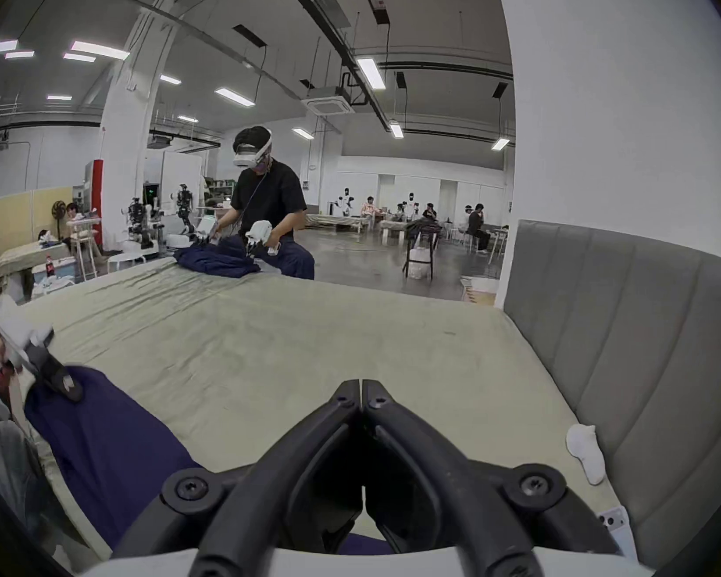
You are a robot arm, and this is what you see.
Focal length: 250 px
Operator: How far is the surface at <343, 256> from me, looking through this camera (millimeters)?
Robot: Roughly 4266 mm
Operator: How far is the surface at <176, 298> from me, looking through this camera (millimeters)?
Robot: Roughly 755 mm
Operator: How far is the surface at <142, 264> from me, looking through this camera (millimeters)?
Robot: Roughly 1099 mm
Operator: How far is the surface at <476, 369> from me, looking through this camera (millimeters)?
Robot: Roughly 549 mm
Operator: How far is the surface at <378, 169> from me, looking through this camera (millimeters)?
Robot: Roughly 7959 mm
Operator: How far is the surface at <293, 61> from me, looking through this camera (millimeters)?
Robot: Roughly 5085 mm
